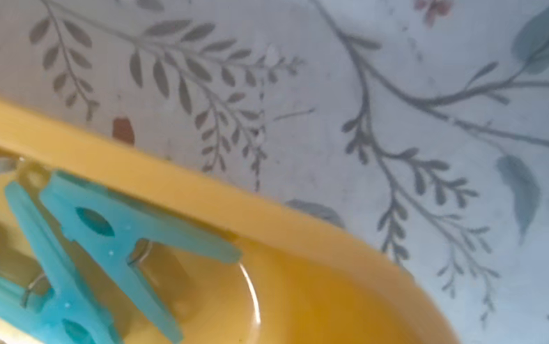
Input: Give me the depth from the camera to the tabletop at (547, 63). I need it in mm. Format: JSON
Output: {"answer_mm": 170}
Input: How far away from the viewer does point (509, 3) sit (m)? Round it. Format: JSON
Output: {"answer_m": 0.16}
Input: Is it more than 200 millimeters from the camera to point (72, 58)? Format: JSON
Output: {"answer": false}
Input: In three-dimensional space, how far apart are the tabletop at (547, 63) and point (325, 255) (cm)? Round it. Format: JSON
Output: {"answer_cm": 12}
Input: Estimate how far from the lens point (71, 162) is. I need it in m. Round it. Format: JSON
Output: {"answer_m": 0.06}
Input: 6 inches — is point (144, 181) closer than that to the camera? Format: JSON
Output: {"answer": true}
